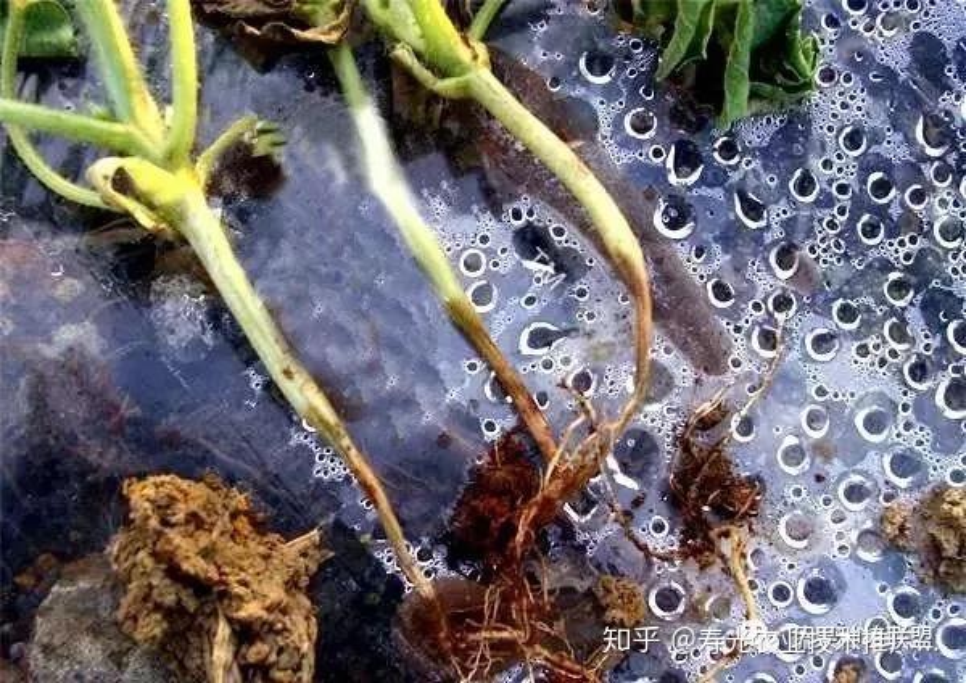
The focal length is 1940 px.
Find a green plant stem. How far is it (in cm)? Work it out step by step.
Location: (250, 316)
Opposite edges: (131, 158), (433, 596)
Apparent size = sqrt((433 - 131)^2 + (596 - 158)^2) = 532 px
Physical size ≈ 10.5 cm
Depth = focal length * physical size / apparent size = 1940 * 10.5 / 532 = 38.3 cm
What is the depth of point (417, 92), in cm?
41.1
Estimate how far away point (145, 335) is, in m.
0.41
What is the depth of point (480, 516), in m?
0.40
